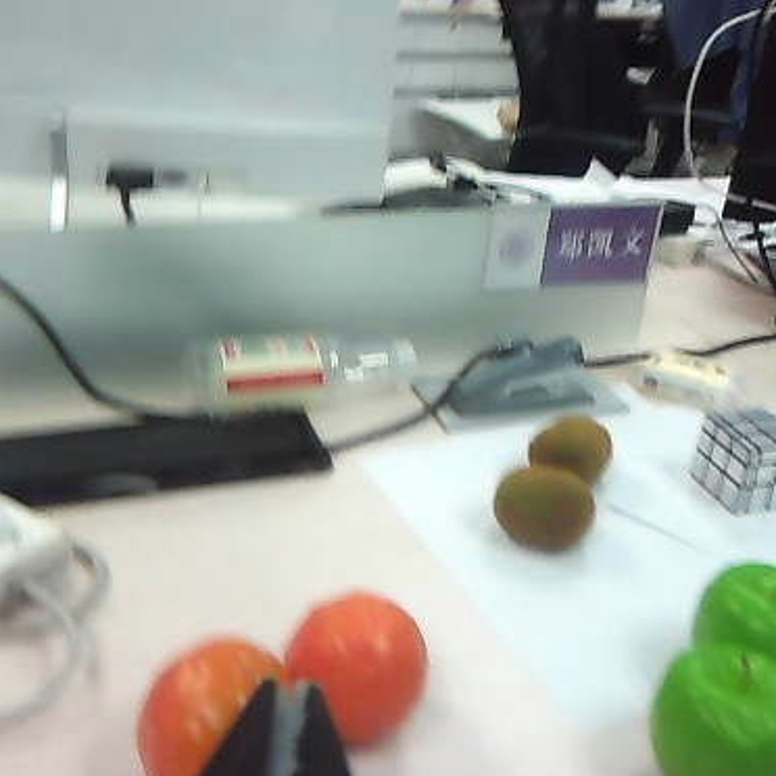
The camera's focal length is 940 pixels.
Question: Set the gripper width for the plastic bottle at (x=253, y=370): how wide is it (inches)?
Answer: 2.2

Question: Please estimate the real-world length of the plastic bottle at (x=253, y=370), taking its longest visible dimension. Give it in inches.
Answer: 7.6

